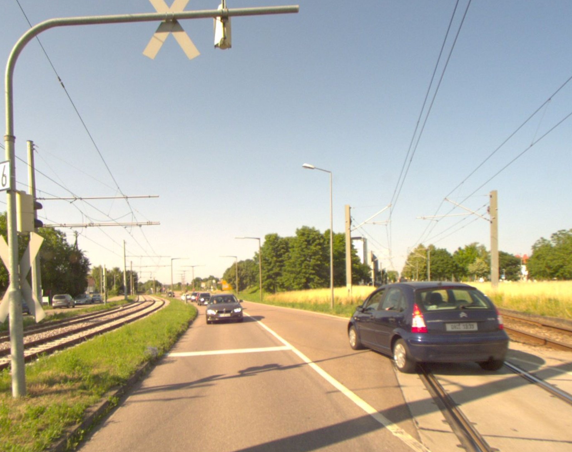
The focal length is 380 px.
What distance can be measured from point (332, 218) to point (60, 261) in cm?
4579

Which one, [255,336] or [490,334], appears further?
[255,336]

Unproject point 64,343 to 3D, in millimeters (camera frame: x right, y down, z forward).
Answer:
(-8229, 4263, 12612)

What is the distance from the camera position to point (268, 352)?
969cm

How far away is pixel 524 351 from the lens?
493 centimetres

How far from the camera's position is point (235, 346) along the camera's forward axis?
10795mm

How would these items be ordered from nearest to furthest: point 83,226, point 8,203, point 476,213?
point 8,203
point 83,226
point 476,213

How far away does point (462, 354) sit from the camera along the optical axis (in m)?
4.96

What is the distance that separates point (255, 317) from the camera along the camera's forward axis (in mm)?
21928

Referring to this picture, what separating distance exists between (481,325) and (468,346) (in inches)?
18.2

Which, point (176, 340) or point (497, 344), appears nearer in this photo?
point (497, 344)

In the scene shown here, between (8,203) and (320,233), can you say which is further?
(320,233)

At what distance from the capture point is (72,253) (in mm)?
55627

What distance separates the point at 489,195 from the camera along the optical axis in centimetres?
2729

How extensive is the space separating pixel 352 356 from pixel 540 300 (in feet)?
42.4

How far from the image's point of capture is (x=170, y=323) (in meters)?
16.6

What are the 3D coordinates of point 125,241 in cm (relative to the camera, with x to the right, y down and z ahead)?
(-2646, 233, 5965)

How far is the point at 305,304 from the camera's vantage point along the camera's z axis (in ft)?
99.1

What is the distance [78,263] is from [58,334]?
47588mm

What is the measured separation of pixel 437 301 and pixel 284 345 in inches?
239

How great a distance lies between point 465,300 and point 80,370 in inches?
266

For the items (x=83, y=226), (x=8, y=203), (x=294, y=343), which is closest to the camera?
(x=8, y=203)

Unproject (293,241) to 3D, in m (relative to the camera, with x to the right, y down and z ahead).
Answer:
(0.84, 2.49, 59.58)
